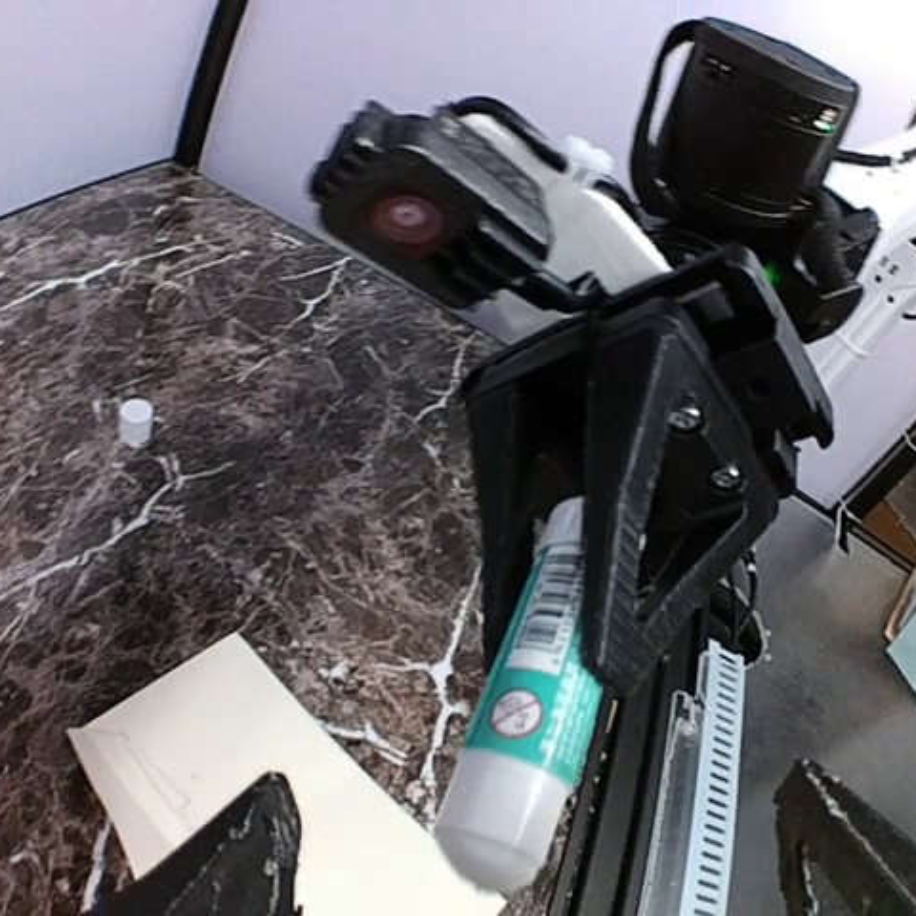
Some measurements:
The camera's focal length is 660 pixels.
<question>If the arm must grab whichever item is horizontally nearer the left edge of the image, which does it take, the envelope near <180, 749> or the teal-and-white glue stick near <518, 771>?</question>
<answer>The envelope.</answer>
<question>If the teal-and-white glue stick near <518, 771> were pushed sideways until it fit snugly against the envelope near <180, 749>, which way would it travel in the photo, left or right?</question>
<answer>Left.</answer>
